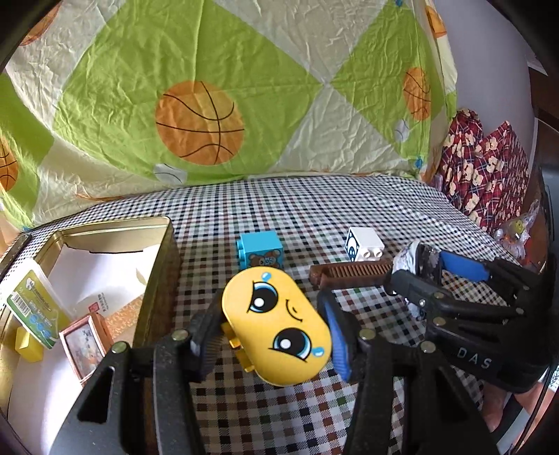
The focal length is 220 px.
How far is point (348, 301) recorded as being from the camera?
0.189 meters

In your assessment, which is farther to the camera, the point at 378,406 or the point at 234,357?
the point at 234,357

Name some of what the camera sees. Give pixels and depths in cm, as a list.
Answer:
- checked cloth (279, 210): 32.8 cm
- open gold metal tin (164, 245): 17.2 cm
- yellow oval crying-face block (275, 326): 9.0 cm

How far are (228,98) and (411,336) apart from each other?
409 millimetres

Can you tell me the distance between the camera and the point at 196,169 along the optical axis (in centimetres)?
36.3

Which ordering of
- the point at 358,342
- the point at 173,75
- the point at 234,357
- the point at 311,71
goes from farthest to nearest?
the point at 311,71 → the point at 173,75 → the point at 234,357 → the point at 358,342

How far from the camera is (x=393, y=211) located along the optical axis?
350mm

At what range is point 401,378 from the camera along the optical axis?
0.394ft

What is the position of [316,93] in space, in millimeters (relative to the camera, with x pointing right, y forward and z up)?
(82, 334, 278)

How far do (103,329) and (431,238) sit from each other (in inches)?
16.73

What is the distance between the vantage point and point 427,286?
0.108m

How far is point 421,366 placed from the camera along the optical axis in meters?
0.053

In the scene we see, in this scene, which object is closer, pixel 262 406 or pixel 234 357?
pixel 262 406

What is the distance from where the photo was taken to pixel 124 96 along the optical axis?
0.745 feet

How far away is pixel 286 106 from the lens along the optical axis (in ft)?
1.105

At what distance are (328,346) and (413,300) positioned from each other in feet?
0.255

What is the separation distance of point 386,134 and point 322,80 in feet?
0.713

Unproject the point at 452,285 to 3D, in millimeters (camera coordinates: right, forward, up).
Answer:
(229, 198, -59)
